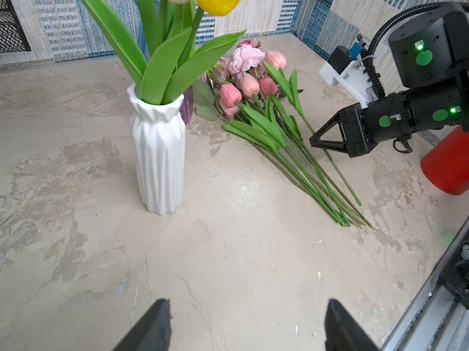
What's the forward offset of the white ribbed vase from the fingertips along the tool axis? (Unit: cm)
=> Approx. 18.9 cm.
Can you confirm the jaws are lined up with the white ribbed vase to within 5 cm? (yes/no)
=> No
